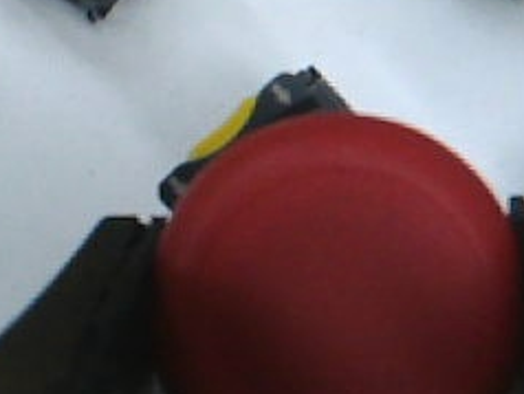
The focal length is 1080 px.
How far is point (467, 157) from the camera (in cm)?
23.7
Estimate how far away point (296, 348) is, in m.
0.108
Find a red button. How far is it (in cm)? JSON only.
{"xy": [340, 309], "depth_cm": 10.8}
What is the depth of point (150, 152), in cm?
22.9
